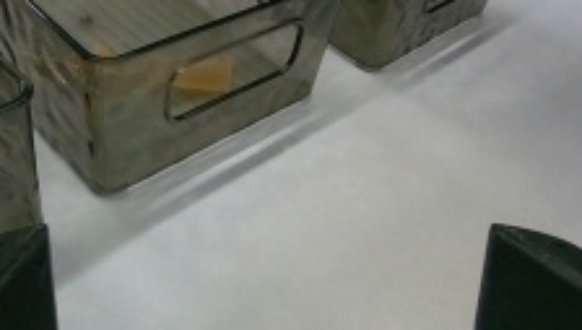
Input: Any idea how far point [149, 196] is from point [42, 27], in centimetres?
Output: roughly 8.7 centimeters
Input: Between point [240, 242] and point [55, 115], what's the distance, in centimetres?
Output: Around 10.1 centimeters.
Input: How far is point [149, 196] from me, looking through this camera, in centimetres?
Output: I'd say 26.1 centimeters.
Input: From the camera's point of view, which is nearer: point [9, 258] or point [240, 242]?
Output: The closer one is point [9, 258].
